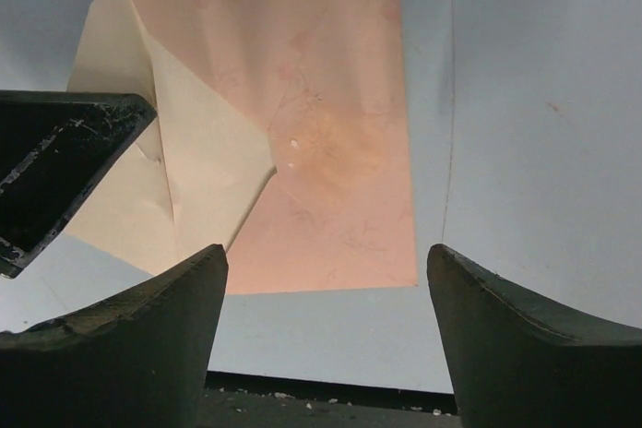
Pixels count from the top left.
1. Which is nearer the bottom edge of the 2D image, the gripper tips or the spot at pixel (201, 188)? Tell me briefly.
The gripper tips are closer to the bottom edge than the spot at pixel (201, 188).
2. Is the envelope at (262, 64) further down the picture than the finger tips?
No.
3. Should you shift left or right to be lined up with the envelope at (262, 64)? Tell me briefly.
The envelope at (262, 64) lies to the gripper's left.
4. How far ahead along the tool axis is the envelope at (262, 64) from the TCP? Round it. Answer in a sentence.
Counting only the direction the gripper points, the envelope at (262, 64) is ahead of the jaw tips by 8cm.
